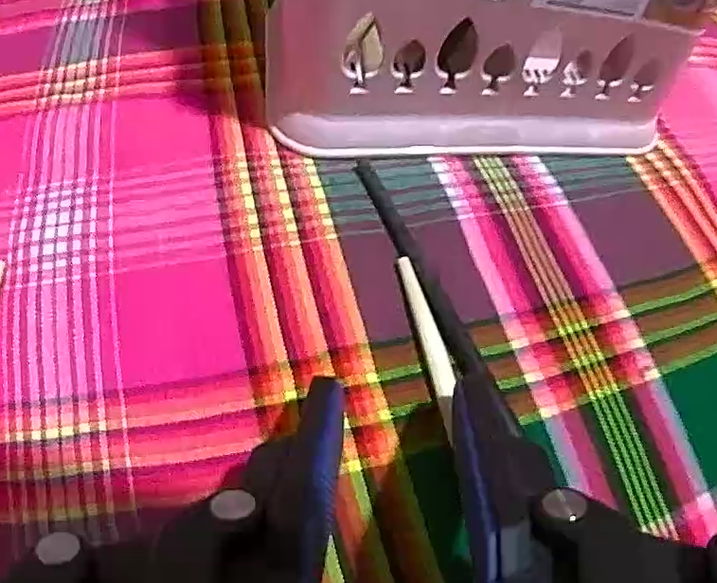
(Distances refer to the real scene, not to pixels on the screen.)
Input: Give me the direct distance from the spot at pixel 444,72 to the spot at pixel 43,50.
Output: 16.0 centimetres
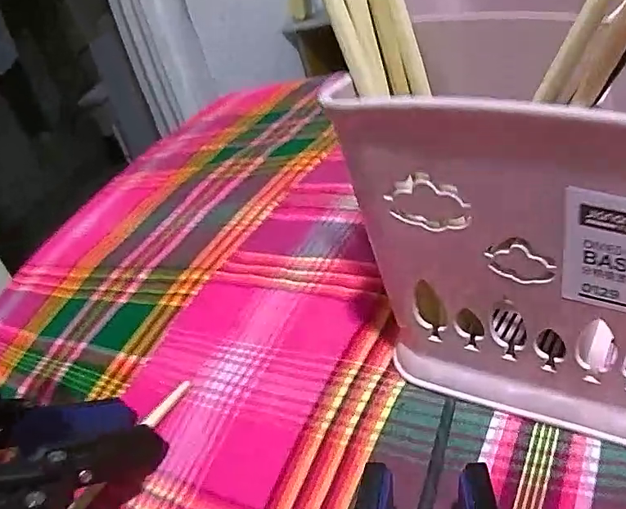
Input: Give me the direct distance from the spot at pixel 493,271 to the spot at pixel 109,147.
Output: 293.5 centimetres
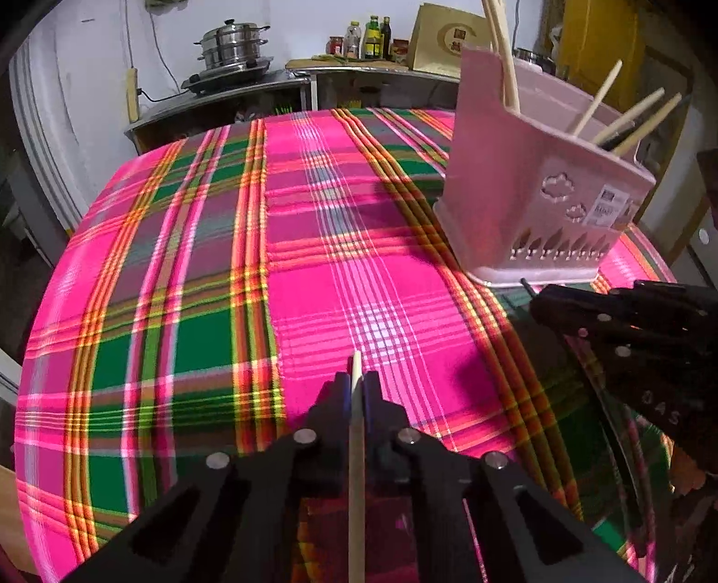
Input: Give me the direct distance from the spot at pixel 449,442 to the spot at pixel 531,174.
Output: 13.5 centimetres
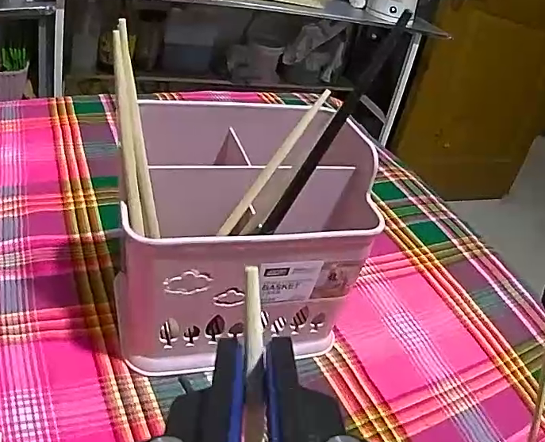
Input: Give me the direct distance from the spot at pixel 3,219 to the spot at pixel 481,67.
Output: 166.3 centimetres
